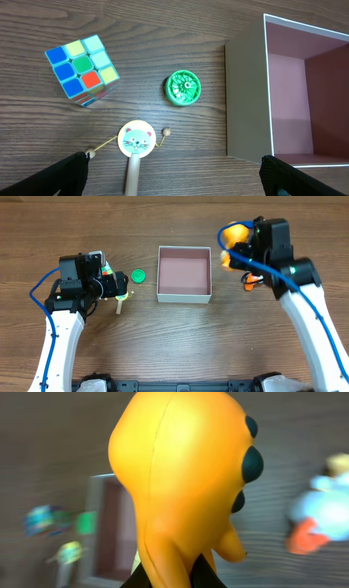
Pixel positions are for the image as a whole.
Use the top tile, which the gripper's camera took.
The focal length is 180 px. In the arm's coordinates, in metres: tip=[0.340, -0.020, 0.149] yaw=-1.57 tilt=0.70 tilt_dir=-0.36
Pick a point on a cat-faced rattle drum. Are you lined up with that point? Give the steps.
Cat-faced rattle drum: at (137, 141)
Going straight down, the gripper lands at: (141, 143)
Offset right in the image: about -0.006 m
Offset up in the image: about 0.002 m
Image right, in the arm's axes = (cos(yaw), sin(yaw)) = (cos(-1.57), sin(-1.57)) = (0.001, -1.000)
Image up, in the arm's axes = (-sin(yaw), cos(yaw)) = (1.000, 0.001)
Move = offset right * image right + offset up * image up = -0.006 * (0.001, -1.000) + 0.002 * (1.000, 0.001) = (0.002, 0.006) m
Target = tip + move = (0.340, -0.020) + (0.002, 0.006) = (0.342, -0.014) m
Distance to move = sqrt(0.002^2 + 0.006^2) = 0.006 m
Lined up (within 0.02 m)? 0.006 < 0.02, so yes
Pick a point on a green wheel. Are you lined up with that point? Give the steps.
Green wheel: at (183, 87)
Going straight down, the gripper lands at: (141, 143)
Offset right in the image: about 0.054 m
Offset up in the image: about 0.077 m
Image right, in the arm's axes = (cos(yaw), sin(yaw)) = (cos(-1.57), sin(-1.57)) = (0.001, -1.000)
Image up, in the arm's axes = (-sin(yaw), cos(yaw)) = (1.000, 0.001)
Move = offset right * image right + offset up * image up = 0.054 * (0.001, -1.000) + 0.077 * (1.000, 0.001) = (0.077, -0.054) m
Target = tip + move = (0.340, -0.020) + (0.077, -0.054) = (0.417, -0.074) m
Distance to move = sqrt(0.077^2 + (-0.054)^2) = 0.094 m
Lined up (within 0.02 m)? 0.094 >= 0.02, so no
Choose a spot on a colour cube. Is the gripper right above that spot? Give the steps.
Colour cube: at (83, 69)
Going straight down, the gripper lands at: (141, 143)
Offset right in the image: about -0.070 m
Offset up in the image: about 0.078 m
Image right, in the arm's axes = (cos(yaw), sin(yaw)) = (cos(-1.57), sin(-1.57)) = (0.001, -1.000)
Image up, in the arm's axes = (-sin(yaw), cos(yaw)) = (1.000, 0.001)
Move = offset right * image right + offset up * image up = -0.070 * (0.001, -1.000) + 0.078 * (1.000, 0.001) = (0.078, 0.070) m
Target = tip + move = (0.340, -0.020) + (0.078, 0.070) = (0.418, 0.050) m
Distance to move = sqrt(0.078^2 + 0.070^2) = 0.105 m
Lined up (within 0.02 m)? 0.105 >= 0.02, so no
